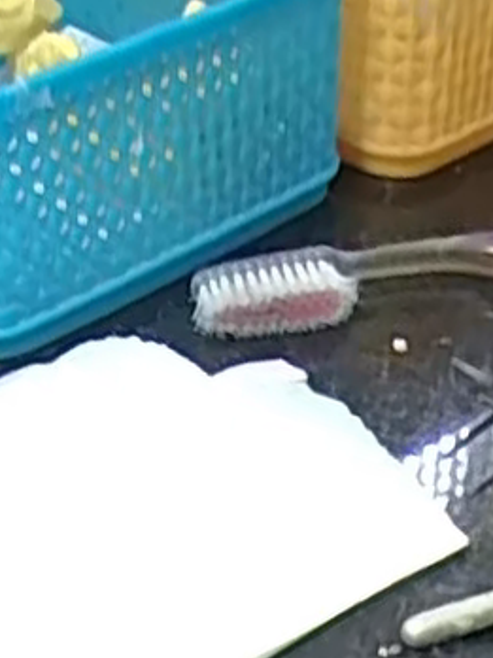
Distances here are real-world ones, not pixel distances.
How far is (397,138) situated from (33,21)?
0.349 feet

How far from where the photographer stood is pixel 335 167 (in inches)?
13.85

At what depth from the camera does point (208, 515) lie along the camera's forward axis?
0.30 metres

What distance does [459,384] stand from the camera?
0.941 feet

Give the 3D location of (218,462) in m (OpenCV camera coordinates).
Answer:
(-0.007, 0.031, 0.297)

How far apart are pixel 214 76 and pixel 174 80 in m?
0.01

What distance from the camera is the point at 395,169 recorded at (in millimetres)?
367

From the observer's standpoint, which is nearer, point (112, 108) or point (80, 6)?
point (112, 108)

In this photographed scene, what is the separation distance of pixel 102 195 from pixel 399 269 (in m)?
0.07

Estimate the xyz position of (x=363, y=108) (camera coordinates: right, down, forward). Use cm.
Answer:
(3.1, -5.9, 36.1)

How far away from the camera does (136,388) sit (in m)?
0.30

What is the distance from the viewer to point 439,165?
0.37 m

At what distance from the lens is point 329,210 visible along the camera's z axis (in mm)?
369

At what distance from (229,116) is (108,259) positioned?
1.79 inches

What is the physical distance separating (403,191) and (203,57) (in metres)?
0.09

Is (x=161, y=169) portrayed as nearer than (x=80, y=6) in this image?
Yes

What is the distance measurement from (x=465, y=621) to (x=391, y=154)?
6.74 inches

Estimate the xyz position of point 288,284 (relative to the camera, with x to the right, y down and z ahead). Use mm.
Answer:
(9, -10, 303)

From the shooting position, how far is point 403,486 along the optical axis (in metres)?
0.26

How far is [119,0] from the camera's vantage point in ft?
1.33
